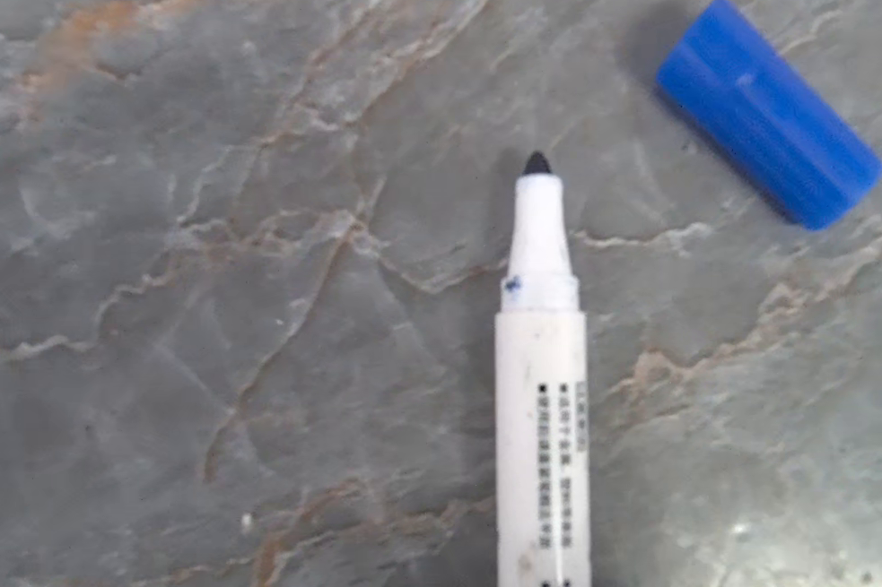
Q1. For a person standing where the camera is and facing the same way, which hand, right or left, is farther from the blue cap at <769, 112>?
A1. left

Q2. Dragging the blue cap at <769, 112> to the right in the image: away from the centre or toward the centre?
A2. away from the centre

